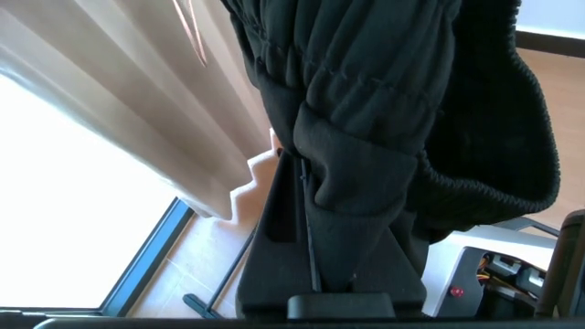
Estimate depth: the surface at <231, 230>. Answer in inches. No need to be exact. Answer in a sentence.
It's roughly 52 inches from the lens.
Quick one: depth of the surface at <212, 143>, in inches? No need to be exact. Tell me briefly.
Close to 41 inches.
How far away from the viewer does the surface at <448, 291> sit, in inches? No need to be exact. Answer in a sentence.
That's 32 inches.
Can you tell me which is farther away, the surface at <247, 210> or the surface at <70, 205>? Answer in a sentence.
My answer is the surface at <247, 210>.
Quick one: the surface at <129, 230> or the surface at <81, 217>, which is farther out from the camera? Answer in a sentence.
That's the surface at <129, 230>.
